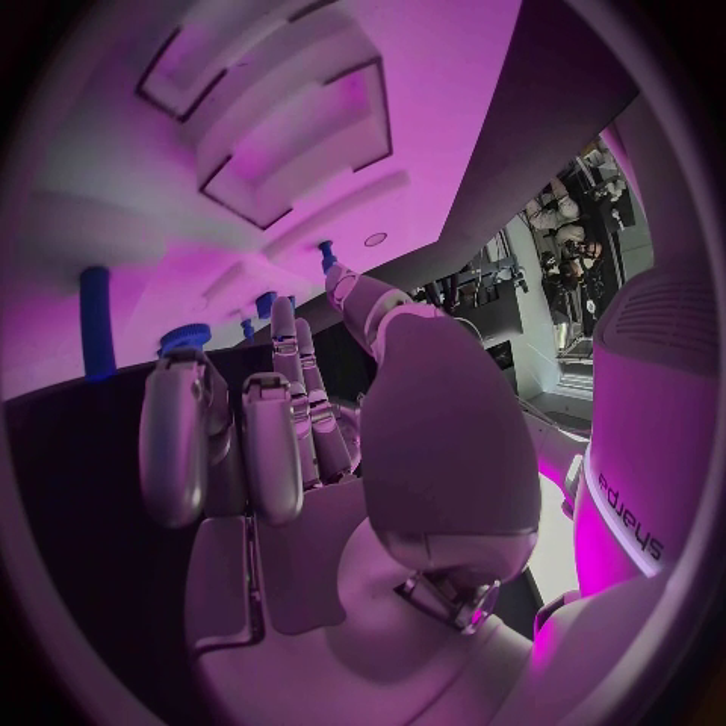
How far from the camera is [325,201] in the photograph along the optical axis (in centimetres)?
11.3

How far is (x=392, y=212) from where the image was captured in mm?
141

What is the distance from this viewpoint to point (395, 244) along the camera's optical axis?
8.43 inches

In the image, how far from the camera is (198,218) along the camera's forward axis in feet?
0.247

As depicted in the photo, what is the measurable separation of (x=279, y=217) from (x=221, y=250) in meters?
0.059

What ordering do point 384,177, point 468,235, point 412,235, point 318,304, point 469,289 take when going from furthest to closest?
point 469,289 > point 318,304 > point 468,235 > point 412,235 > point 384,177

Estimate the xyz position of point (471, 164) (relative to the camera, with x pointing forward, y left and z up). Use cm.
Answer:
(11.7, -9.0, 12.6)

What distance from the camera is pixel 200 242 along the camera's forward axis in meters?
0.090

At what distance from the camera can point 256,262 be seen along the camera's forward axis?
140 mm

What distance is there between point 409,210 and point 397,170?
5.1cm

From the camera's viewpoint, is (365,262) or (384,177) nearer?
(384,177)

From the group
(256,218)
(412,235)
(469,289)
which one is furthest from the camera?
(469,289)

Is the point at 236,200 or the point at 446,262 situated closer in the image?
the point at 236,200

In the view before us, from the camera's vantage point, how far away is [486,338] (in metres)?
1.290

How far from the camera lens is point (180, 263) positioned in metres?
0.095

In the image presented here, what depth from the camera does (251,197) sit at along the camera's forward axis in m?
0.064

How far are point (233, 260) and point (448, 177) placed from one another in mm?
168

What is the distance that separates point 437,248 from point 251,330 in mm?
306

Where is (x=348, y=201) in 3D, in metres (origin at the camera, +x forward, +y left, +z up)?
(0.116, 0.006, 0.083)

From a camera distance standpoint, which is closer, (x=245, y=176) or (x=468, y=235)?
(x=245, y=176)

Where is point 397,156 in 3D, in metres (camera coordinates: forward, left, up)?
(0.092, -0.022, 0.094)

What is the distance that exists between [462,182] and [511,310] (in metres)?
1.493

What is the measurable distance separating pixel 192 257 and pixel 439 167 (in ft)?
0.555
